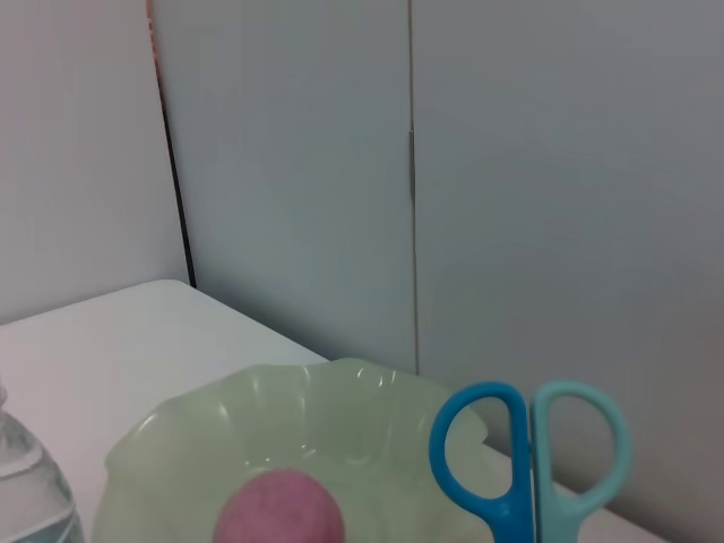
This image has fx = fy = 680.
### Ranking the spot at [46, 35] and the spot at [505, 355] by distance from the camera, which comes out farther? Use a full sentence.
Of the spot at [46, 35] and the spot at [505, 355], the camera is farther from the spot at [46, 35].

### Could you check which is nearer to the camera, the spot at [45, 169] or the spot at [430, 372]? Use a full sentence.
For the spot at [45, 169] versus the spot at [430, 372], closer to the camera is the spot at [430, 372].

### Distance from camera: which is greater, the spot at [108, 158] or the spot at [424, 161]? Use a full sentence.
Between the spot at [424, 161] and the spot at [108, 158], the one that lies farther from the camera is the spot at [108, 158].

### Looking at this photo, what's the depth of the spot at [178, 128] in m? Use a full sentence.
The spot at [178, 128] has a depth from the camera of 0.716 m.

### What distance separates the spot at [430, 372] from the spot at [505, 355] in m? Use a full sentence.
Measured in 3D, the distance from the spot at [430, 372] to the spot at [505, 355] is 0.082 m.

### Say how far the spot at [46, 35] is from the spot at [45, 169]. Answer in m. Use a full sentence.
In the real scene, the spot at [46, 35] and the spot at [45, 169] are separated by 0.124 m, point to point.

